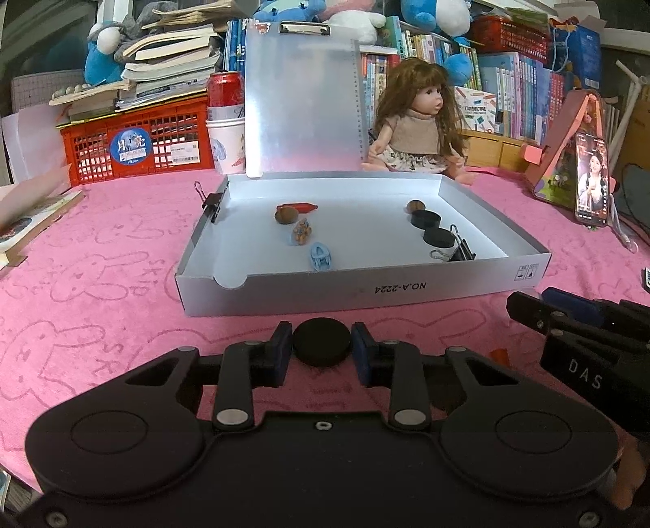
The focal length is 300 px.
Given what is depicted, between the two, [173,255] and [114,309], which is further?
[173,255]

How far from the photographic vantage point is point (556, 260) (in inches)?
11.07

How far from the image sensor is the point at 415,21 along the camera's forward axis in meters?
0.51

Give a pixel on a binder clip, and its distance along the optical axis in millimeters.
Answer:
(461, 249), 252 millimeters

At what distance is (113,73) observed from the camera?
1.492ft

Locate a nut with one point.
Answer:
(286, 215)

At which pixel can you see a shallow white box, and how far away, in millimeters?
(365, 286), 197 millimeters

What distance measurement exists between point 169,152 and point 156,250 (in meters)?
0.36

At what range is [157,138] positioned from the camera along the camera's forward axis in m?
0.51

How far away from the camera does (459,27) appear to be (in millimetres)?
526

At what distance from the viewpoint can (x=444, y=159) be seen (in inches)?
20.82

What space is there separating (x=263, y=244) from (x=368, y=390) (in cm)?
17.0

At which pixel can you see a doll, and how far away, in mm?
[418,122], 504 mm

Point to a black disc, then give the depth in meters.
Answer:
[321,342], 0.164 meters

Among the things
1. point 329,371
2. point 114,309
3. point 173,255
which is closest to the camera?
point 329,371

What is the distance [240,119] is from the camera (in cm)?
47.1

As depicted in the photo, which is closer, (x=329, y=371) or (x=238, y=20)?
(x=329, y=371)

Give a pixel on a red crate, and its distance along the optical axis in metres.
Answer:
[138, 142], 0.510 metres

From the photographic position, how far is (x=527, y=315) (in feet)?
0.53

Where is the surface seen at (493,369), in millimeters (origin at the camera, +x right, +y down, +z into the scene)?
(51, 34, 76)

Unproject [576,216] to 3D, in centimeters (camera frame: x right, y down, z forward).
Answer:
(44.2, -6.9, 38.8)

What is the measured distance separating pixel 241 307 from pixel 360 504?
16.7 cm

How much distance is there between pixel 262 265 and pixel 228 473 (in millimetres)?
212
